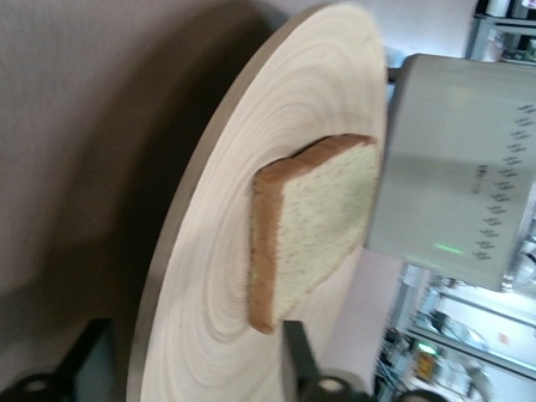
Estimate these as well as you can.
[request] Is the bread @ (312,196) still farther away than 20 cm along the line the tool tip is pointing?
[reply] no
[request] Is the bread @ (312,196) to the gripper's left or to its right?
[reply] right
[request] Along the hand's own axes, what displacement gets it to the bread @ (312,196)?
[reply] right 6.0 cm, up 4.7 cm, forward 10.3 cm
